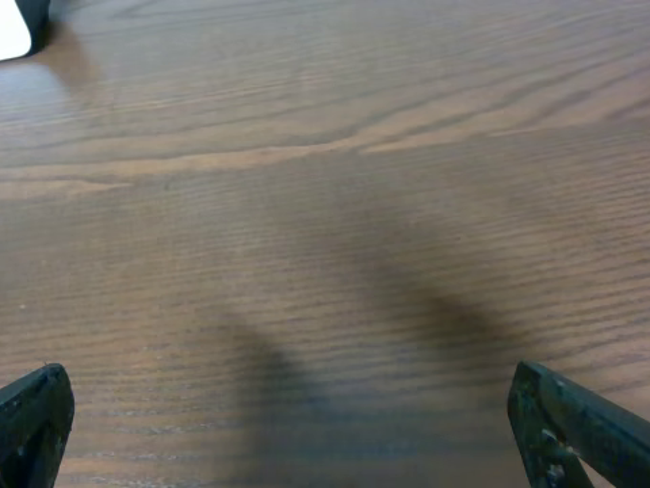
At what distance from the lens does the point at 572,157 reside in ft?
0.828

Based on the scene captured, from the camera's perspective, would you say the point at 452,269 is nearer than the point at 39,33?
Yes

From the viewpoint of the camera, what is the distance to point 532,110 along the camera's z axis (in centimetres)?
28.0

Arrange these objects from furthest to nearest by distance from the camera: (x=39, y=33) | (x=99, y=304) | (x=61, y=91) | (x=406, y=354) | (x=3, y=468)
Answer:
(x=39, y=33) → (x=61, y=91) → (x=99, y=304) → (x=406, y=354) → (x=3, y=468)

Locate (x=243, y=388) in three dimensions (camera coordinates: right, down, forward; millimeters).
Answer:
(-34, 60, 181)

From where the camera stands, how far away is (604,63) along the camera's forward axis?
0.305m

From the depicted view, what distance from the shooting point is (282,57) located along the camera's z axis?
0.338 meters

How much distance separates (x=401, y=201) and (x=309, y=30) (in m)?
0.203

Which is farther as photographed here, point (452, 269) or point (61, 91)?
point (61, 91)

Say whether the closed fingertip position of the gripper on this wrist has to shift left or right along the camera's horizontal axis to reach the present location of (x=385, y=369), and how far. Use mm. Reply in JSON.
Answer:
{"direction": "right", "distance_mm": 34}

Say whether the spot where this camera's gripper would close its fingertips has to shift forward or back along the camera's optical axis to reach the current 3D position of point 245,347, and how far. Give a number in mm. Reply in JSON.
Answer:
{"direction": "forward", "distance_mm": 97}

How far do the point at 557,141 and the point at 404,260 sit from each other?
123 millimetres

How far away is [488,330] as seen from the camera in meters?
0.193

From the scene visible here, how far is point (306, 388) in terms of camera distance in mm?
180

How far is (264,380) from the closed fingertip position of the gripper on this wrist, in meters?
0.093

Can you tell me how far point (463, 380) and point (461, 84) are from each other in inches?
8.01

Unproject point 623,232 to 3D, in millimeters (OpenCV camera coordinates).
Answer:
(140, -5, 220)

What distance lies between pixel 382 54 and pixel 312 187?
0.473ft

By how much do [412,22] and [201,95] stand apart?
0.179 metres

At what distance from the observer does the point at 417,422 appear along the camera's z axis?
0.171 m

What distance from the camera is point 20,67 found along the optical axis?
0.363m

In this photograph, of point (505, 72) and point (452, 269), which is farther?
point (505, 72)

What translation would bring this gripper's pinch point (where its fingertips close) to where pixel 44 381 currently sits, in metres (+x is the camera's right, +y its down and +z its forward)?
(-0.046, -0.007, -0.013)

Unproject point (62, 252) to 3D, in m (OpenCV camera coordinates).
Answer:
(-0.145, 0.005, 0.230)

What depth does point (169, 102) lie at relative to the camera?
0.311m

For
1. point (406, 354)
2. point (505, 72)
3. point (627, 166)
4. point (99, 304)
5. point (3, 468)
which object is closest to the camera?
point (3, 468)

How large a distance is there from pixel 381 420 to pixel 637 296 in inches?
4.86
